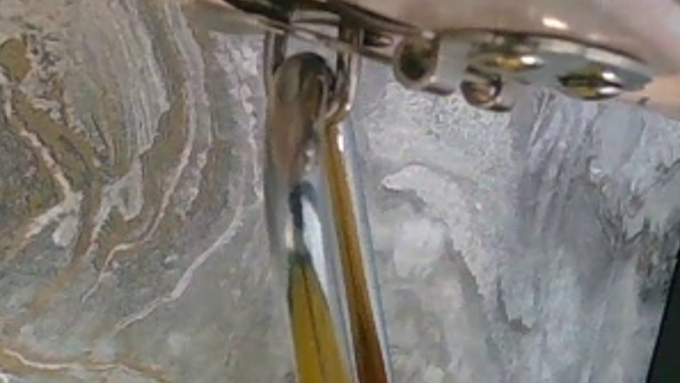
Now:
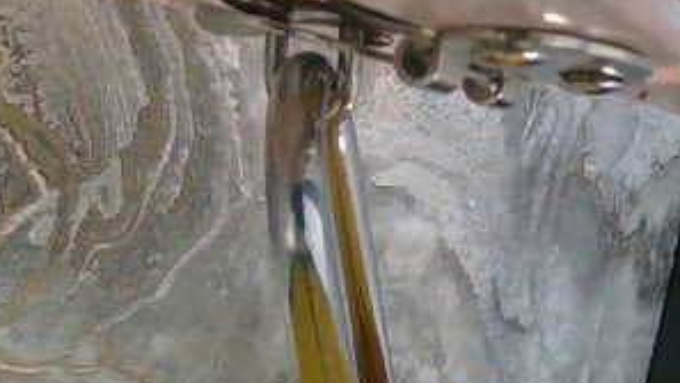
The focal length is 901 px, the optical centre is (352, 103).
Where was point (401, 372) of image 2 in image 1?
[406, 372]
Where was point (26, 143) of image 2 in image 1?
[52, 147]
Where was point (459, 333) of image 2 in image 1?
[463, 333]
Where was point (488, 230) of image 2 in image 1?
[494, 232]
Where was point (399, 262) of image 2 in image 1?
[407, 264]
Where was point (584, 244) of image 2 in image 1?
[588, 246]
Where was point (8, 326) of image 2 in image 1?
[31, 324]
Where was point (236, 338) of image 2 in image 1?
[248, 336]
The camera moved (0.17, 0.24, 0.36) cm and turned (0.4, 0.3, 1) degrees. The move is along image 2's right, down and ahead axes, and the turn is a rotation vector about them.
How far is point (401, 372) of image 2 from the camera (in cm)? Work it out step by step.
In image 1: (406, 372)
Lens distortion: small
Without the rotation = (406, 372) rotated by (-0.4, -0.3, -1) degrees = (406, 378)
Disparity in y = 378 - 372 = 6 px, too small to triangulate
Estimated depth ≈ 22.4 cm
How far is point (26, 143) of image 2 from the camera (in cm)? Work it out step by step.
In image 1: (52, 147)
Lens distortion: small
Without the rotation = (52, 147) rotated by (-0.4, -0.3, -1) degrees = (48, 159)
Disparity in x = 48 - 26 = 22 px
Pixels from centre = 48 - 352 = -304 px
Depth = (focal length × move right - pixels from centre × move ahead) / disparity = (901 × 0.17 - (-304) × 0.36) / 22 = (153.17 - (-109.44)) / 22 = 262.61 / 22 = 11.9 cm
